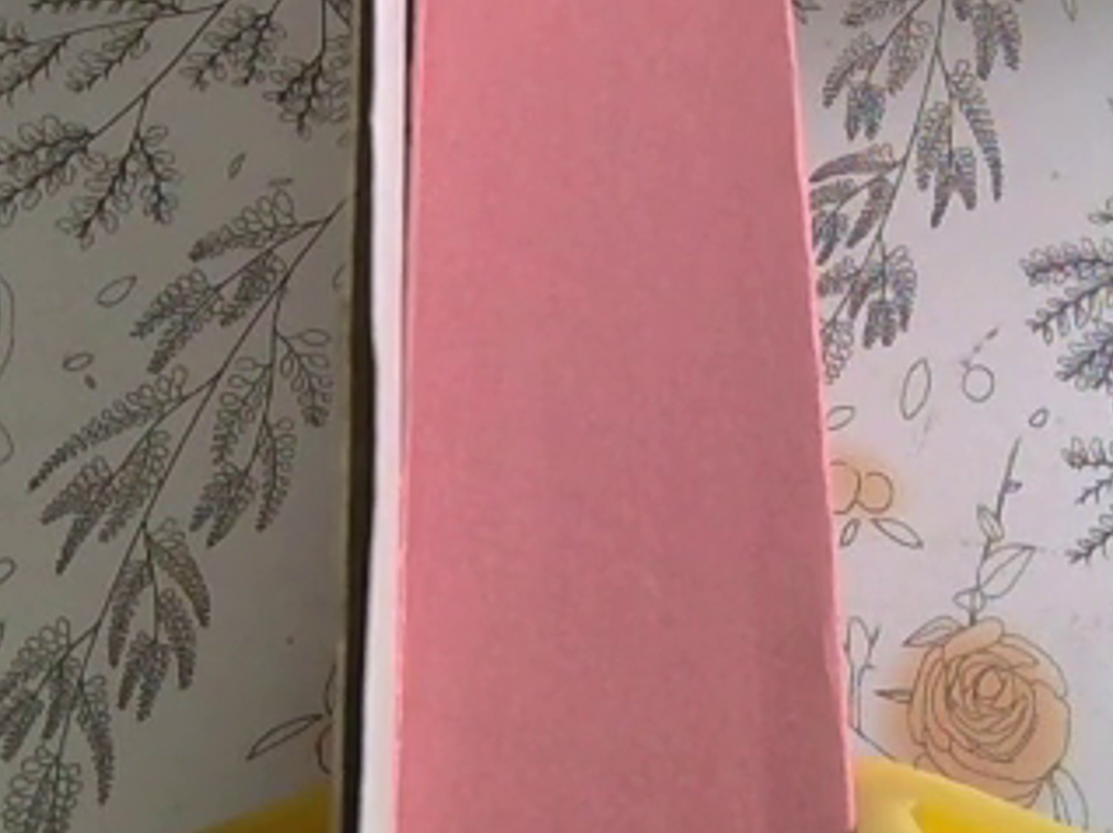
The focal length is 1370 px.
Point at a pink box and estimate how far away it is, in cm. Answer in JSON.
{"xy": [607, 302], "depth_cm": 8.6}
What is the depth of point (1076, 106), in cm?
25.6
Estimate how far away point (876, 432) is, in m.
0.228
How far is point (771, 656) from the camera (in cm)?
8.0
